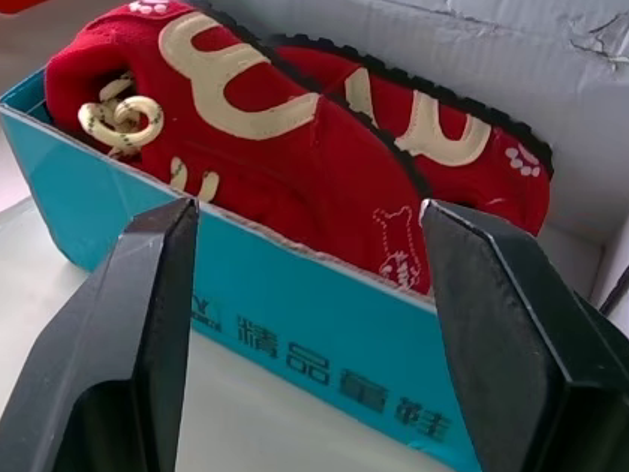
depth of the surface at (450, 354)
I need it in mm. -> About 93 millimetres
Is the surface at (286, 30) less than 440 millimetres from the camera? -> Yes
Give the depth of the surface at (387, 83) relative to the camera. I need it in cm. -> About 23.2 centimetres
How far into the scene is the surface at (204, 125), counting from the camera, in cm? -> About 18.5 centimetres
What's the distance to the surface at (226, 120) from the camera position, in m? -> About 0.187 metres
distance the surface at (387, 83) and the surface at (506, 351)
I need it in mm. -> About 176 millimetres
